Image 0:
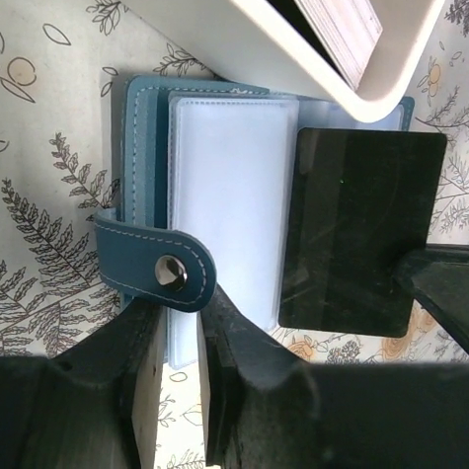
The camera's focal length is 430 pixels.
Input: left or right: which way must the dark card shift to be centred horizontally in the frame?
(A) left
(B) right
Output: A
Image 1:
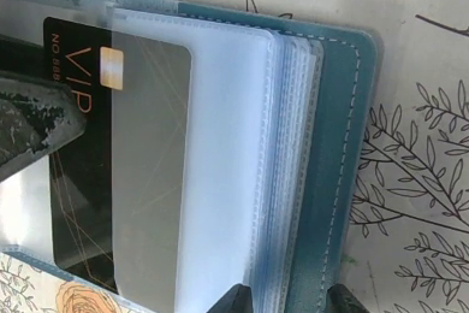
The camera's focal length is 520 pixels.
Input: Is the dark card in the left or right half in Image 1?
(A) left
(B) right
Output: A
